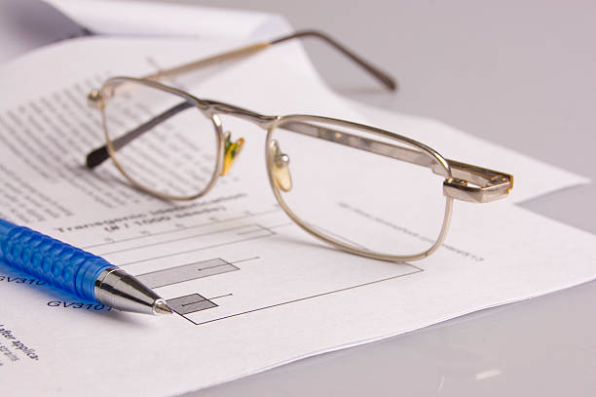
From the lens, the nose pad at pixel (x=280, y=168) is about 370 millimeters away.
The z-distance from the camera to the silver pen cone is 295 millimeters.
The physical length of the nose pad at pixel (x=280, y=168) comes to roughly 15 millimeters.
